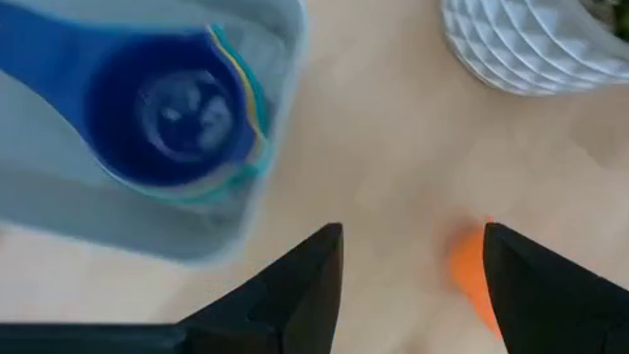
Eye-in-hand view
Depth-wise, along the approach, the basket near (34,175) lies in front of the fingers by 0.123m.
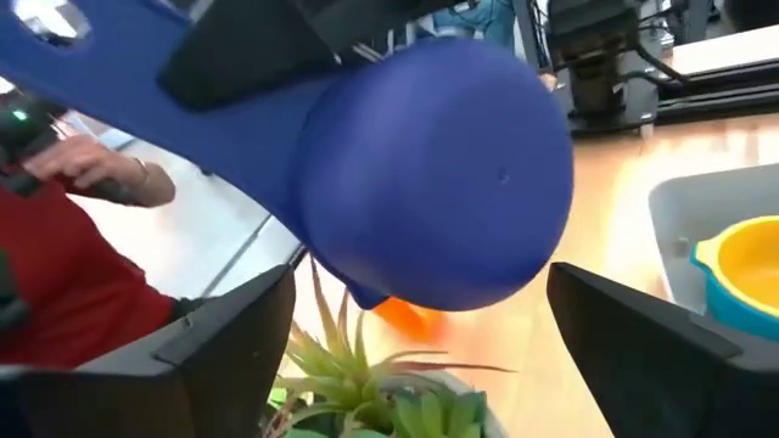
Depth-wise, along the approach, the basket near (705,225) lies in front of the fingers by 0.176m.
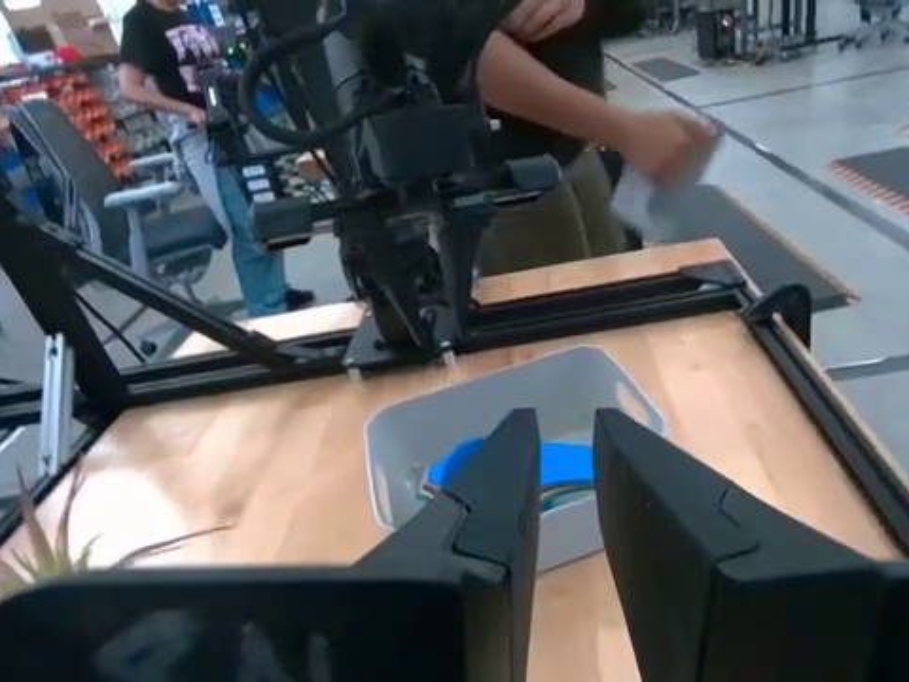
Depth-wise, along the approach, the basket near (389,446) lies in front of the fingers by 0.318m.
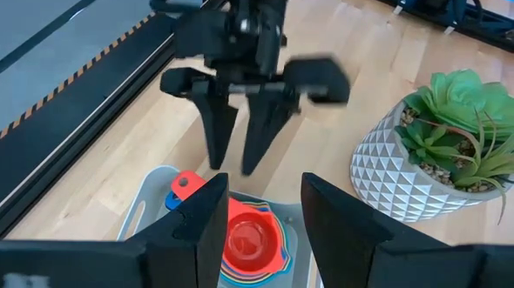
Depth-wise, along the approach, the red cup near (248,241) lies in front of the fingers by 0.144m.
